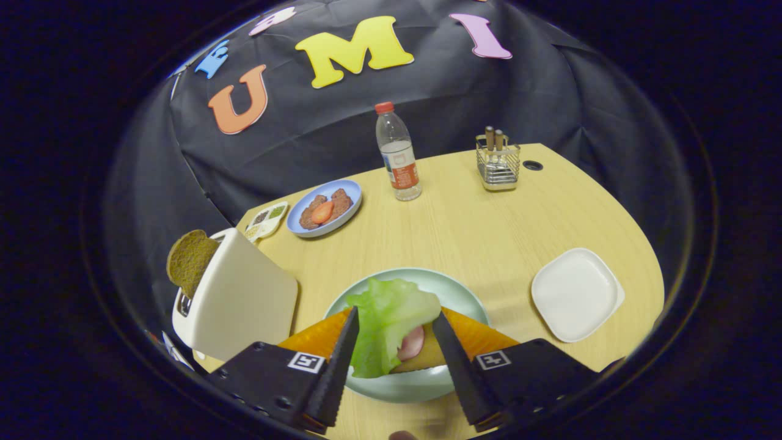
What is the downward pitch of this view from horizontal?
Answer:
approximately 39°
